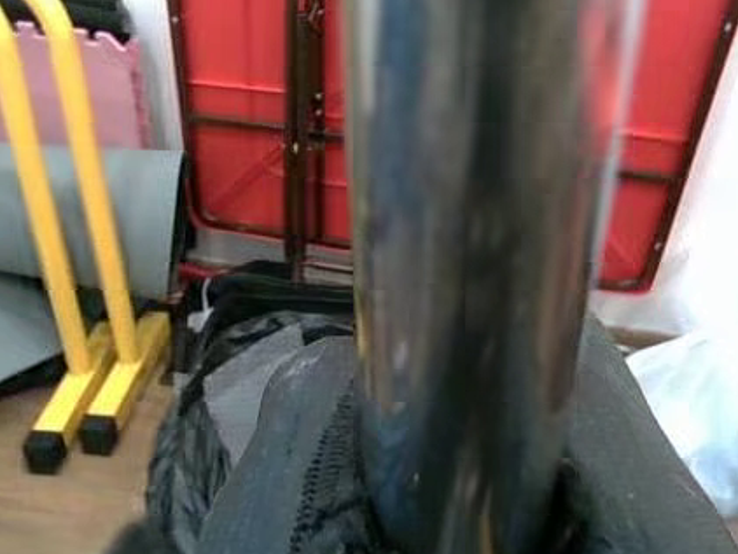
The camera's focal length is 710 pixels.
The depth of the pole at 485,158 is five centimetres.
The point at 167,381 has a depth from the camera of one hundred twenty-nine centimetres.
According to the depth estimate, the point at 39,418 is one hundred twenty centimetres from the camera.
